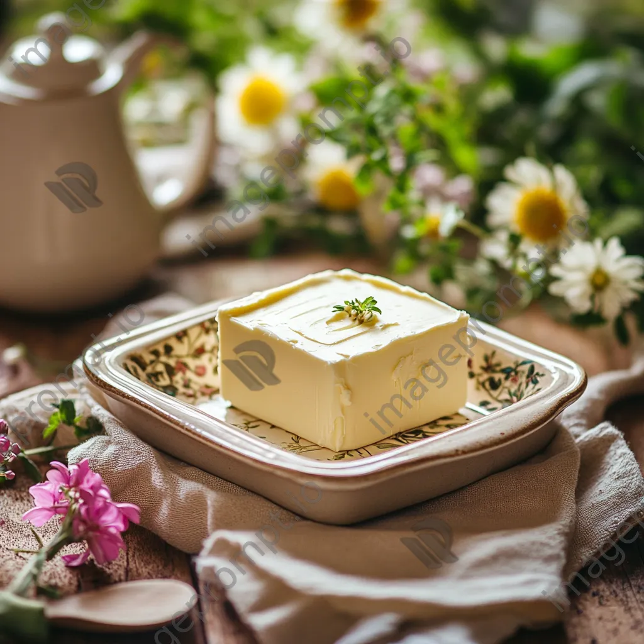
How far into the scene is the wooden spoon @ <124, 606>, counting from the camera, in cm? 42.2 cm
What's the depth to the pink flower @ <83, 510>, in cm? 43.3 cm
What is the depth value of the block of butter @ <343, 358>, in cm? 46.0 cm
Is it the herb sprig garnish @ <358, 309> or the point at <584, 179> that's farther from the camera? the point at <584, 179>
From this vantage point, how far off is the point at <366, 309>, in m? 0.487 m
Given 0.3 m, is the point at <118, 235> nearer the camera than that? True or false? false
